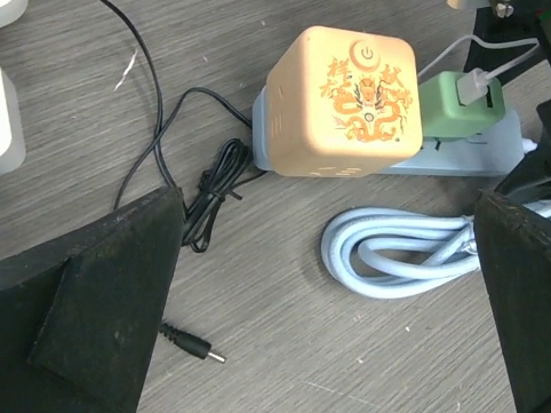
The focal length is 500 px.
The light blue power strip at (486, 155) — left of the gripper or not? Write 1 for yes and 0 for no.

0

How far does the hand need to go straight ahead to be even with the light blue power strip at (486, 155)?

4.3 in

